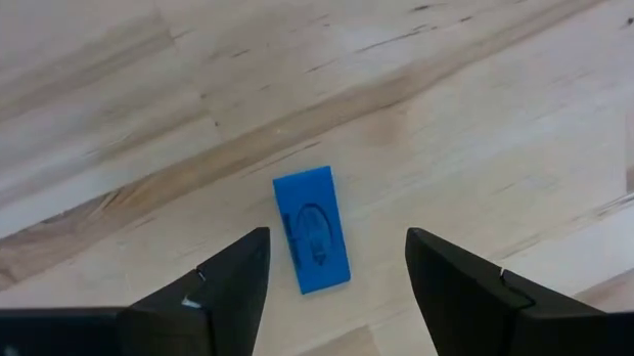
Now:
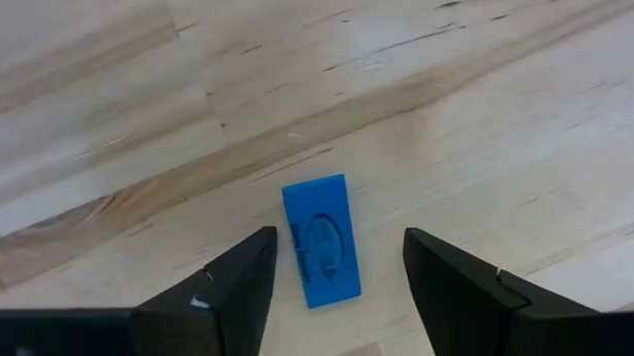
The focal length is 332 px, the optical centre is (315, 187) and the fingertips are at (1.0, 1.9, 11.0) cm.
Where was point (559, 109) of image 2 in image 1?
[528, 101]
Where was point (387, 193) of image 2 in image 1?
[371, 183]
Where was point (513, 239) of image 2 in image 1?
[492, 224]
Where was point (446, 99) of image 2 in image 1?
[423, 94]
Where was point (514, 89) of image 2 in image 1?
[485, 83]
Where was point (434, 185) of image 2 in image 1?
[415, 174]
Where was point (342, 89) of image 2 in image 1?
[324, 88]
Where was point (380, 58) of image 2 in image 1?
[360, 59]
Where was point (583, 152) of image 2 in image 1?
[552, 140]
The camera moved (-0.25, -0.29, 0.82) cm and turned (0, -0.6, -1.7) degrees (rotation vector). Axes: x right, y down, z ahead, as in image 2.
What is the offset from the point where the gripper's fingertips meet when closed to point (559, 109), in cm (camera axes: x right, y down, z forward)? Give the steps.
Same point in image 1: (528, 101)
Lens distortion: small
Without the rotation = (528, 101) rotated by (0, 0.6, 1.7) degrees = (535, 107)
Disparity in x = 535 - 559 = -24 px
Pixels from centre = 535 - 315 = 220 px
Depth = (focal length × move right - pixels from centre × move ahead) / disparity = (332 × (-0.25) - 220 × 0.82) / (-24) = (-83 - 180.4) / (-24) = -263.4 / (-24) = 11.0 cm
Right of the camera = (x - centre x) × depth / focal length = (559 - 315) × 11.0 / 332 = 8.1 cm
Down from the camera = (y - centre y) × depth / focal length = (109 - 187) × 11.0 / 332 = -2.6 cm
Offset = (right, down, depth) - fingertips = (8.1, -2.6, 11.0) - (1.0, 1.9, 11.0) = (7.1, -4.5, 0.0) cm
Would the fingertips close on that exact spot? no
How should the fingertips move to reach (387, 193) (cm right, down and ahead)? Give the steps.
Same point in image 1: (371, 183)
Lens distortion: small
Without the rotation = (371, 183) rotated by (0, 0.6, 1.7) degrees = (375, 185)
Disparity in x = 375 - 387 = -12 px
Pixels from centre = 375 - 315 = 60 px
Depth = (focal length × move right - pixels from centre × move ahead) / disparity = (332 × (-0.25) - 60 × 0.82) / (-12) = (-83 - 49.2) / (-12) = -132.2 / (-12) = 11.0 cm
Right of the camera = (x - centre x) × depth / focal length = (387 - 315) × 11.0 / 332 = 2.4 cm
Down from the camera = (y - centre y) × depth / focal length = (193 - 187) × 11.0 / 332 = 0.2 cm
Offset = (right, down, depth) - fingertips = (2.4, 0.2, 11.0) - (1.0, 1.9, 11.0) = (1.4, -1.7, 0.0) cm
Would the fingertips close on that exact spot? maybe
